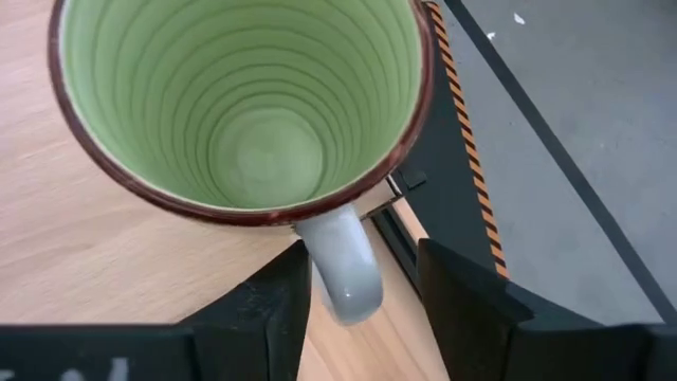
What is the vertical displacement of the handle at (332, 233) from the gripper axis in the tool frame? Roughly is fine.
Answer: Around 0.01 m up, I think.
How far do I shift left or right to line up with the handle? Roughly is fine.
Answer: Maybe 0.01 m to the left.
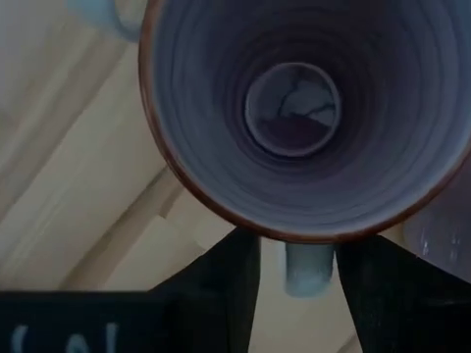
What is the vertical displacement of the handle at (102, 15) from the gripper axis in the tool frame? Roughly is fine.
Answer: Around 0.08 m up, I think.
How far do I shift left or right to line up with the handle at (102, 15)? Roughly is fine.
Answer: Maybe 0.10 m to the left.
